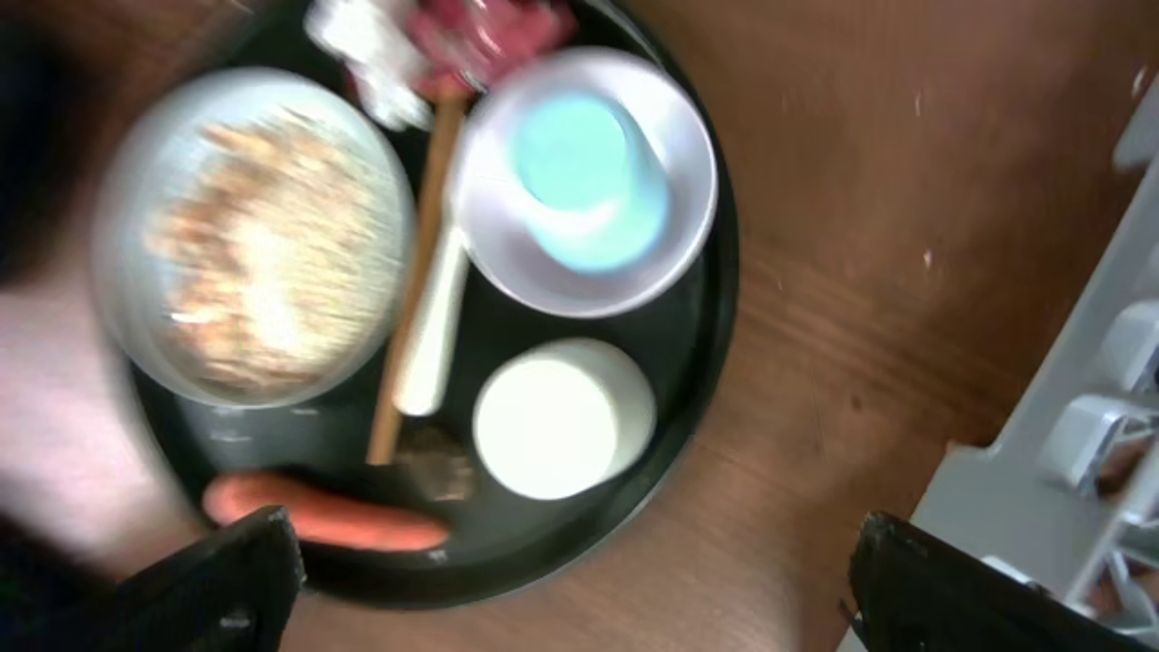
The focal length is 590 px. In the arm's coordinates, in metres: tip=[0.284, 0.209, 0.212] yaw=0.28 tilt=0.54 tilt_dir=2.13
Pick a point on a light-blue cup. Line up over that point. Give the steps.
Light-blue cup: at (589, 171)
Where the gripper would land: (637, 435)
Gap right in the image ≈ -0.015 m
Gap up in the image ≈ 0.106 m
Image right, in the arm's axes = (cos(yaw), sin(yaw)) = (cos(0.28), sin(0.28)) = (0.961, 0.276)
Image up, in the arm's axes = (-sin(yaw), cos(yaw)) = (-0.276, 0.961)
Move = gap right × image right + gap up × image up = -0.015 × (0.961, 0.276) + 0.106 × (-0.276, 0.961) = (-0.044, 0.098) m
Target = tip + move = (0.284, 0.209) + (-0.044, 0.098) = (0.240, 0.307) m
Length of the move = √((-0.044)² + 0.098²) = 0.107 m
Lined up before the move (within 0.02 m)? 0.107 ≥ 0.02, so no
